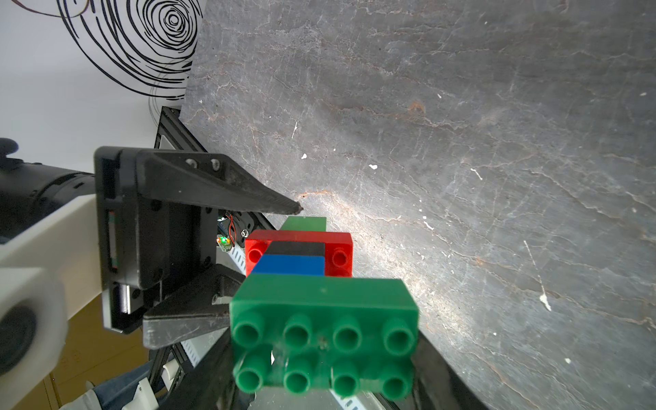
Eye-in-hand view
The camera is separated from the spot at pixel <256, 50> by 15.8 inches.
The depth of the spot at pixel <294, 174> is 15.1 inches.
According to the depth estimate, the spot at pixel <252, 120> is 16.6 inches from the camera.
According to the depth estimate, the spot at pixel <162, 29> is 19.3 inches from the camera.
